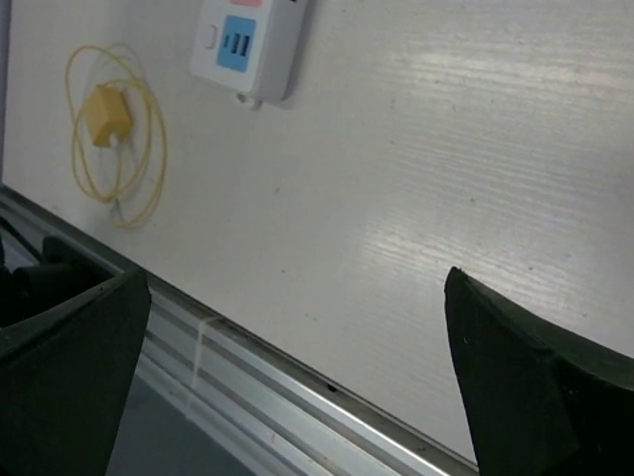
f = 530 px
> What depth does the camera see the metal rail at <316, 395> at?
about 35.8 cm
> What depth does the camera see the surface at <234, 171> at?
about 40.1 cm
> What depth does the camera see the surface at <464, 194> at?
about 27.7 cm
> What depth does the camera see the surface at <590, 146> at?
about 23.5 cm
> What depth does the camera see the surface at <171, 64> at?
about 44.8 cm
> What depth does the camera see the surface at <35, 7> at?
about 63.7 cm
